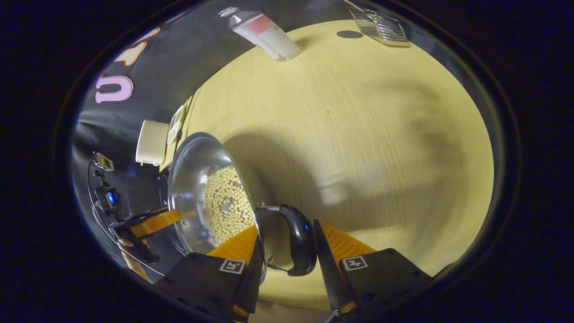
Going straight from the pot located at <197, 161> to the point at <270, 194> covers 6.4 inches.
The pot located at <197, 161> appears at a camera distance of 9.3 inches.
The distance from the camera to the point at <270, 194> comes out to 7.8 inches.
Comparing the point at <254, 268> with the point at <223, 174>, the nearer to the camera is the point at <254, 268>.
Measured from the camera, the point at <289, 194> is 7.2 inches away.
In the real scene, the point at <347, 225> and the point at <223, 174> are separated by 8.4 inches, point to point.
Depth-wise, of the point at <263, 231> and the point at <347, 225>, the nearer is the point at <263, 231>.
